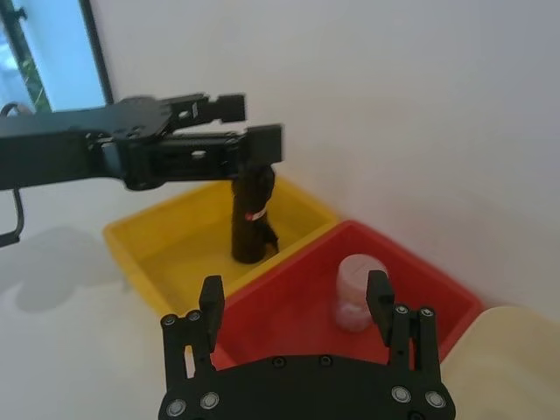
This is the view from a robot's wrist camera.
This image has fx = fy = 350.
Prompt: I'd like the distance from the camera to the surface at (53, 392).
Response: 33.3 cm.

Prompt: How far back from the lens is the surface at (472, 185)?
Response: 33.3 cm.

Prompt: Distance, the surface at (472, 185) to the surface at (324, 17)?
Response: 23.2 cm.

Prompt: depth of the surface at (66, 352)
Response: 36.1 cm.

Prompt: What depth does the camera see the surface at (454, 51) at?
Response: 29.4 cm.

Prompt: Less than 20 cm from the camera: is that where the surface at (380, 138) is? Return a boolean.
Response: False

